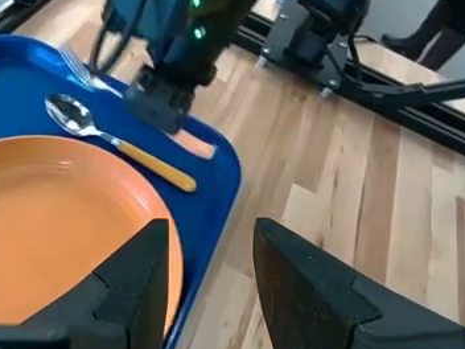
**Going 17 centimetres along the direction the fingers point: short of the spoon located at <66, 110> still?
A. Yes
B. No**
A

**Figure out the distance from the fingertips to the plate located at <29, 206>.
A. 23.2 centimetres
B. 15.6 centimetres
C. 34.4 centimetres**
C

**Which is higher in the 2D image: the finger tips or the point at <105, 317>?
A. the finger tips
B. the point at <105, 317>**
A

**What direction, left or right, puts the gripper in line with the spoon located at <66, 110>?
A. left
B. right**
A

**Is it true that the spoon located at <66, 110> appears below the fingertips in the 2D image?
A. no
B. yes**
A

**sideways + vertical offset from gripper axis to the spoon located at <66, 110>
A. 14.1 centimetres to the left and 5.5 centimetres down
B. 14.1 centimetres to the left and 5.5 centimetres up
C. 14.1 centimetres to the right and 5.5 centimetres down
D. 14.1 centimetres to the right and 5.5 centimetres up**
A

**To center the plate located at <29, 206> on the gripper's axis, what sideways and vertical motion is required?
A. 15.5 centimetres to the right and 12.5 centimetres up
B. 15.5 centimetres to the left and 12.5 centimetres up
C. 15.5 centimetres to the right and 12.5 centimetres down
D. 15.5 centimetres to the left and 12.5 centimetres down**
D

